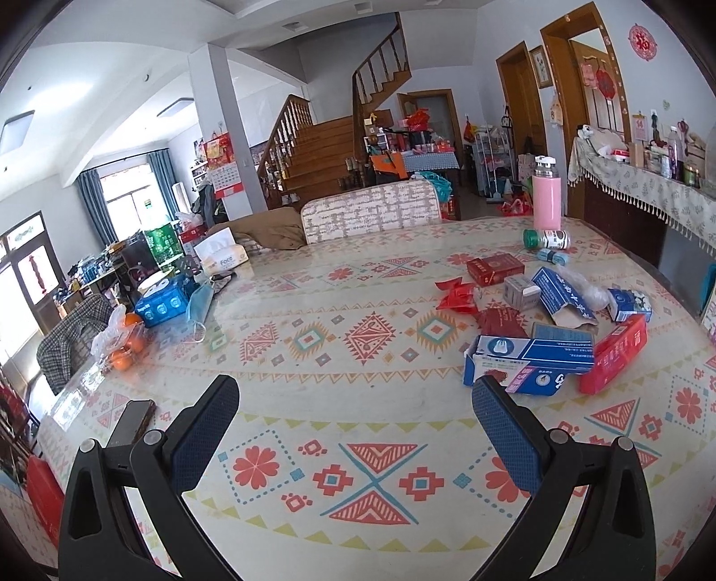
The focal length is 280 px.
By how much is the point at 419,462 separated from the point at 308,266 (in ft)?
1.741

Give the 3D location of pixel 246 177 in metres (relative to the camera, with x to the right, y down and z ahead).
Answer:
(-1.164, -1.265, 2.544)

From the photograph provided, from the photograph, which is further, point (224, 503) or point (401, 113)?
point (401, 113)

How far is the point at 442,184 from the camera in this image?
7.672 ft

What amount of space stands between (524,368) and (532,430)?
18.4 centimetres

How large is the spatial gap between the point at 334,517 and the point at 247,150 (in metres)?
3.190

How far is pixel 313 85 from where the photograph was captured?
167.99 inches

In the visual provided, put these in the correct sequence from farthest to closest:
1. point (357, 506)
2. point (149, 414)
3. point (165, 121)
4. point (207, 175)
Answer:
1. point (165, 121)
2. point (207, 175)
3. point (149, 414)
4. point (357, 506)

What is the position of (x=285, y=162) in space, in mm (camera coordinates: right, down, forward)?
(-1108, -2103, 3804)

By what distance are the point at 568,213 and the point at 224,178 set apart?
141.95 inches

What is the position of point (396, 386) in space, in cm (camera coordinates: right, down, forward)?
(4.4, 9.9, 29.1)

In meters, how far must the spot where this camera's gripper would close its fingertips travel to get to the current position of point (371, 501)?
0.146

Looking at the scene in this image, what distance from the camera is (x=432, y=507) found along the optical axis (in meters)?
0.166

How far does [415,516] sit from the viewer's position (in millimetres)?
163

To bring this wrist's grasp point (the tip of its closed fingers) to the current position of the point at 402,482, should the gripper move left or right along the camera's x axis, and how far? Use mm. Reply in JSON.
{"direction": "right", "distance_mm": 39}

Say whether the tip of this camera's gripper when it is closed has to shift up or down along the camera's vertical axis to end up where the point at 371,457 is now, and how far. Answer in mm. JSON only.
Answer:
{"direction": "down", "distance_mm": 113}

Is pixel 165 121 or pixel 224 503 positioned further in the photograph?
pixel 165 121

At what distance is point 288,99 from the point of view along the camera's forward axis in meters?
3.902

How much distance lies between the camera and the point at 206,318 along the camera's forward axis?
0.547 m

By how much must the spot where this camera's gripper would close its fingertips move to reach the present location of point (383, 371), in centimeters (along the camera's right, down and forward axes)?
(3.2, 5.2, 18.6)

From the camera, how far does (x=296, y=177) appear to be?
373.5cm

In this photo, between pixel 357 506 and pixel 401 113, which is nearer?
pixel 357 506

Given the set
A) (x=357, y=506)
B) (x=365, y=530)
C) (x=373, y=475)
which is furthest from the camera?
(x=373, y=475)

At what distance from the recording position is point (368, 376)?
31.4 cm

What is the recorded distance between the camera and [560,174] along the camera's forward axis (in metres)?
2.087

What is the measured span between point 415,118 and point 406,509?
340.5 cm

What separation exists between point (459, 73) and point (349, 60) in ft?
6.857
